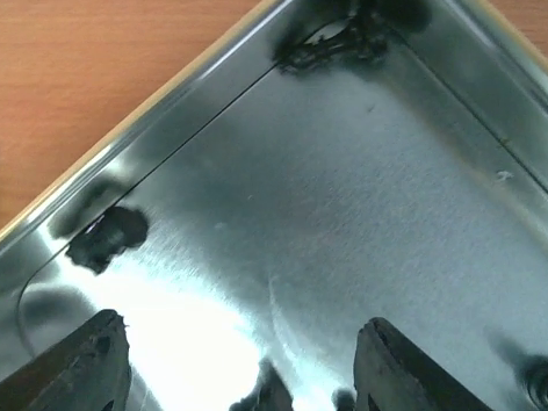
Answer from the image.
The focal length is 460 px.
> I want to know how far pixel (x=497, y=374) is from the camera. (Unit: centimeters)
about 16.0 centimeters
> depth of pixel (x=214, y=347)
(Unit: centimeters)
about 16.8 centimeters
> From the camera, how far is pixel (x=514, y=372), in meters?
about 0.159 meters
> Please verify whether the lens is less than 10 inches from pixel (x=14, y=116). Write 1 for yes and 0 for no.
1
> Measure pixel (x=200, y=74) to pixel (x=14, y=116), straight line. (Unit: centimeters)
about 10.2 centimeters
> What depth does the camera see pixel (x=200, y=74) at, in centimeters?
about 12.5 centimeters
